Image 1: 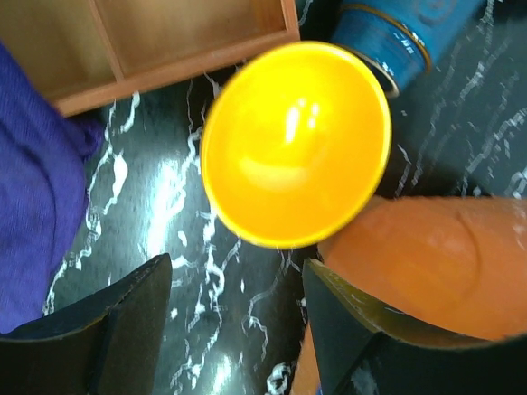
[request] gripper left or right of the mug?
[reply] left
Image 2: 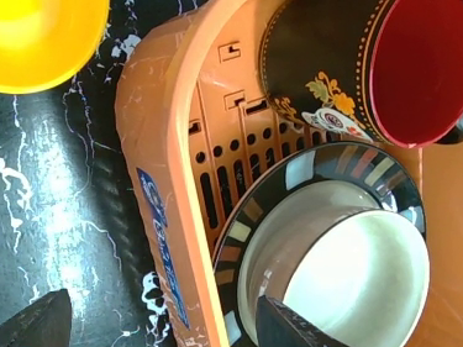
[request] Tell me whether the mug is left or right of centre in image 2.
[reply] right
